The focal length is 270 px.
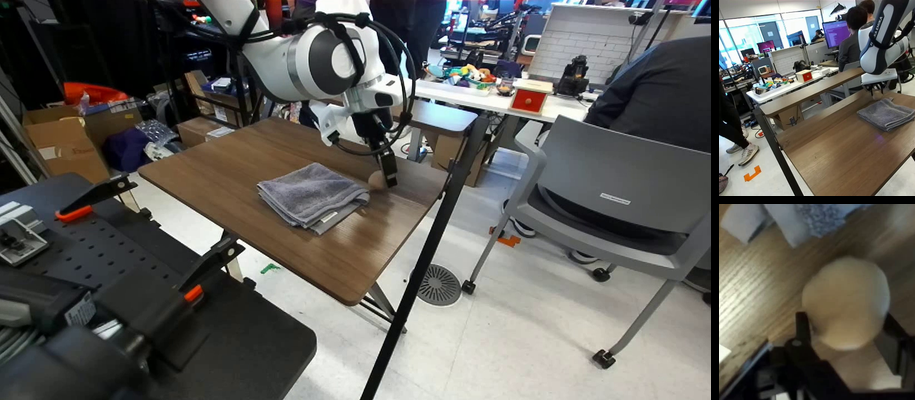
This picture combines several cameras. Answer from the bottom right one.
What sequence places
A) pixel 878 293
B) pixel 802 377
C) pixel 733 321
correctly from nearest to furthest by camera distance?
1. pixel 802 377
2. pixel 878 293
3. pixel 733 321

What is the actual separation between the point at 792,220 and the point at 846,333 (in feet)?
0.214

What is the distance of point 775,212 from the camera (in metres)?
0.124

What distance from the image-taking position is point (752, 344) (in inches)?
8.54

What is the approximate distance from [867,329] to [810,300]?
0.119 ft

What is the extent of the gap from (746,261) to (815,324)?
5.9 cm

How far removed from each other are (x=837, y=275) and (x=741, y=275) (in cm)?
6.5

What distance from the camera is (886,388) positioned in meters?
0.249

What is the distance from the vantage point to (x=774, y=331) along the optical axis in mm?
139

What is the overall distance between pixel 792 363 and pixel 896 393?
38 millimetres

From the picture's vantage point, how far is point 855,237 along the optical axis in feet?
0.515

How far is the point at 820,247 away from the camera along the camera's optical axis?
0.162 m

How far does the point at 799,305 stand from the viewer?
190 mm

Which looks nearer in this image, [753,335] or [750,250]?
[750,250]

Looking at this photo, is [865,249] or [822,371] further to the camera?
[865,249]

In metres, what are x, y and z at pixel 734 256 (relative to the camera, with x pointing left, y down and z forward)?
(0.051, -0.028, 0.166)

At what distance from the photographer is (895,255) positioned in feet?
0.540

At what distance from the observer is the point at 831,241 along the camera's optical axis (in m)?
0.159

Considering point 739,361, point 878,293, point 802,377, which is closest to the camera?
point 802,377

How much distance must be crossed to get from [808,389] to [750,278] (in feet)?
0.352

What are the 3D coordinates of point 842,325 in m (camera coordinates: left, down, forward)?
(-0.014, 0.012, 0.147)

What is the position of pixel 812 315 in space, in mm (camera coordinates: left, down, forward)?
(3, 8, 158)

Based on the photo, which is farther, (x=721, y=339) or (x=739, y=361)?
(x=721, y=339)
